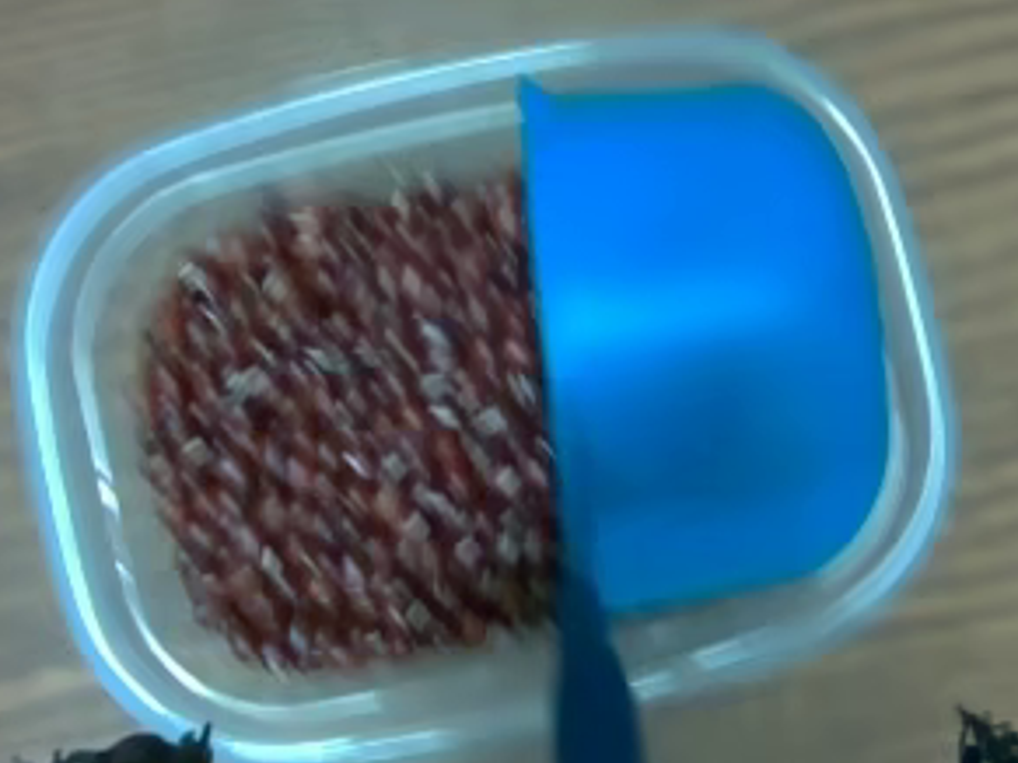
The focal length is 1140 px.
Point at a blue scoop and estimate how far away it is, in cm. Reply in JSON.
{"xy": [694, 218], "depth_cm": 16.1}
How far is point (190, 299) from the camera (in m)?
0.22
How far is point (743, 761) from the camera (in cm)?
26.7
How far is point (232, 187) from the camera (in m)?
0.21
